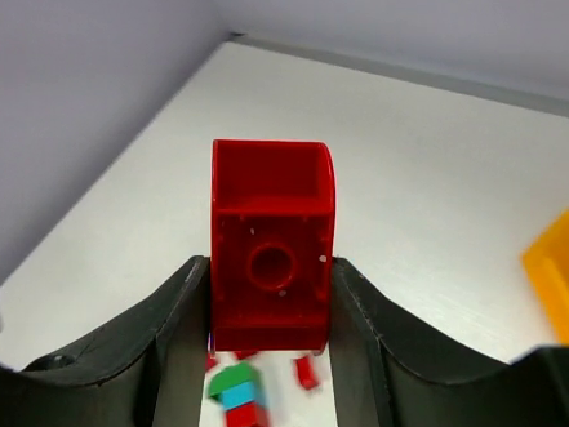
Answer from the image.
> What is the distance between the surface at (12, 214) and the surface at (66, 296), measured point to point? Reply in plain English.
The surface at (12, 214) and the surface at (66, 296) are 20.1 centimeters apart.
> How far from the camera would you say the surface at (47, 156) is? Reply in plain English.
In this image, the depth of the surface at (47, 156) is roughly 79.8 centimeters.
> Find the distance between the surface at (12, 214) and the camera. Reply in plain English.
The z-distance from the camera to the surface at (12, 214) is 79.4 centimeters.
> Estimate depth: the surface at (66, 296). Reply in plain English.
Along the camera's viewing axis, the surface at (66, 296) is 69.4 centimeters out.
